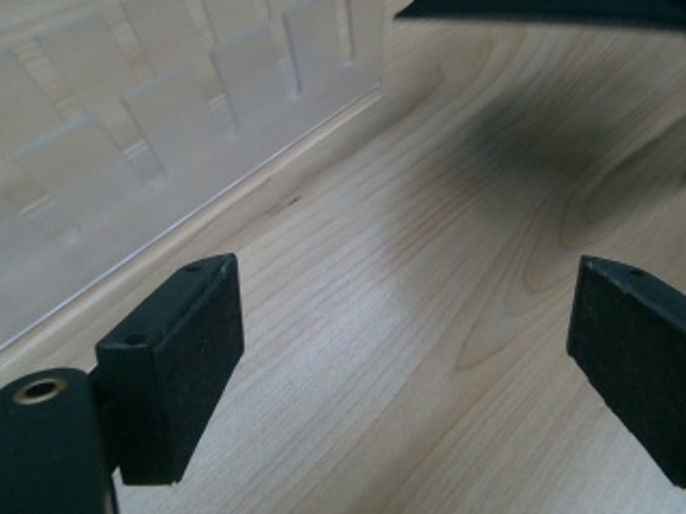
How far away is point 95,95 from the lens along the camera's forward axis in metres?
0.219

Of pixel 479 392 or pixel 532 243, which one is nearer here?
pixel 479 392

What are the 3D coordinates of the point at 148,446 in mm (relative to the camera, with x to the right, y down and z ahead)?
(-28, 27, 67)

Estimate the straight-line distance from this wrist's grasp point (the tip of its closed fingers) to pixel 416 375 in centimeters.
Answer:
6.8

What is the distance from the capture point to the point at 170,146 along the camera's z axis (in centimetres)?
18.6

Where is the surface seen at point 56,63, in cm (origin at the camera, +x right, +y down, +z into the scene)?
(-12.1, -8.2, 20.1)

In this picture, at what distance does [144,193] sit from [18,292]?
57mm

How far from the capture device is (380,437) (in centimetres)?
15.5

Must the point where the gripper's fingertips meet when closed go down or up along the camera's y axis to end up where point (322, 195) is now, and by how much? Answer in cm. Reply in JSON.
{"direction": "up", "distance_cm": 3.5}

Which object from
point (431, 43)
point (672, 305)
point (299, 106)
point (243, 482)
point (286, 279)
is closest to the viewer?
point (672, 305)

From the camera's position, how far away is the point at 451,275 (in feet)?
0.631

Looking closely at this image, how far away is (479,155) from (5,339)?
0.223m

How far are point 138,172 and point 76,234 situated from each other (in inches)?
1.27

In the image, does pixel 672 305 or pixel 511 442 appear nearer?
pixel 672 305

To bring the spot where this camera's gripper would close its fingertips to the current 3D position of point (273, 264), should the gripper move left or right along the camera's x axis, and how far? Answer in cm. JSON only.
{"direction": "left", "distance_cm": 4.4}

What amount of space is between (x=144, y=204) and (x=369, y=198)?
3.86 inches

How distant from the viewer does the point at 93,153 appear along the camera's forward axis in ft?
0.539

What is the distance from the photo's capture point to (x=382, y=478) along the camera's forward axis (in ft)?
0.483

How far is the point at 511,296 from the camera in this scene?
18.5 cm

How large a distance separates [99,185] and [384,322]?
0.118 metres

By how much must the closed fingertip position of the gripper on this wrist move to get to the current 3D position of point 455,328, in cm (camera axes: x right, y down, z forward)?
(2.9, 2.2, 6.6)

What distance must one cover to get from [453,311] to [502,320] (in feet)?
0.063

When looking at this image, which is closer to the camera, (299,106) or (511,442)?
(511,442)

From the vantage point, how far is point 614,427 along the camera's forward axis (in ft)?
0.499

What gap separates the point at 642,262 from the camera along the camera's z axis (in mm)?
191

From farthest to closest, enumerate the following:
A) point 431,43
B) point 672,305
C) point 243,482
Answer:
point 431,43, point 243,482, point 672,305

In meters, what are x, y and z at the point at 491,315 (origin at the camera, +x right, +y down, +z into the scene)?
(0.059, 0.023, 0.180)
